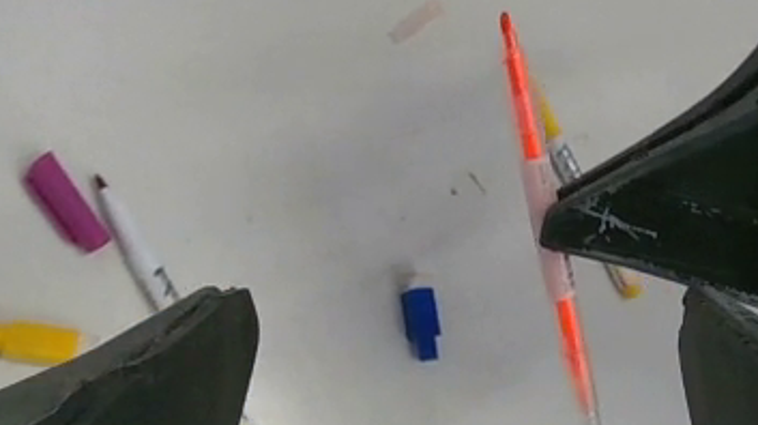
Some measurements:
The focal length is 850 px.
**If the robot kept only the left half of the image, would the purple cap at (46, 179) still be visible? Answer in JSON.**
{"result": "yes"}

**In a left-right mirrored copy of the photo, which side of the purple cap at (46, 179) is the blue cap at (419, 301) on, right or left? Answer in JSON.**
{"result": "left"}

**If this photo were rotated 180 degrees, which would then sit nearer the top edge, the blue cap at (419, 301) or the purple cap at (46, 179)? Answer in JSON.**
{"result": "the blue cap"}

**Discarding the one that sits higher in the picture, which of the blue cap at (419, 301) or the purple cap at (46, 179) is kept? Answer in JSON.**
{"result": "the blue cap"}

